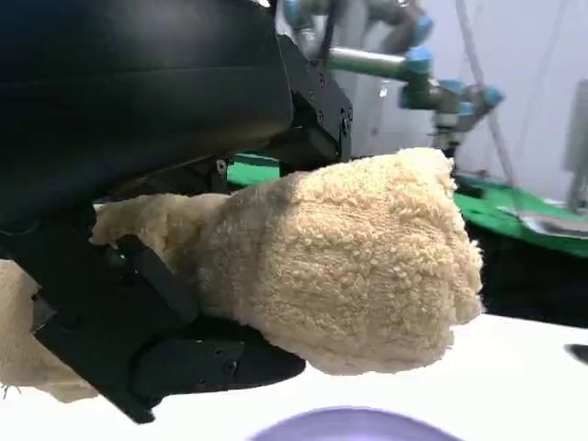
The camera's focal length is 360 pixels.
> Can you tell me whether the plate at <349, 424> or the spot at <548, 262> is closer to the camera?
That would be the plate at <349, 424>.
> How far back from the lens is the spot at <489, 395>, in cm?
Depth: 33.2cm.
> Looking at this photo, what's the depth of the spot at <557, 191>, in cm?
About 176.6cm.
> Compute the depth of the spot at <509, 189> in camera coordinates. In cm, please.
It's 138.7cm away.
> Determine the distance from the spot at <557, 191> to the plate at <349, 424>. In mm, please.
Around 1979mm.
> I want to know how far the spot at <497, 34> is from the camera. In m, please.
The camera is 1.701m from the spot at <497, 34>.
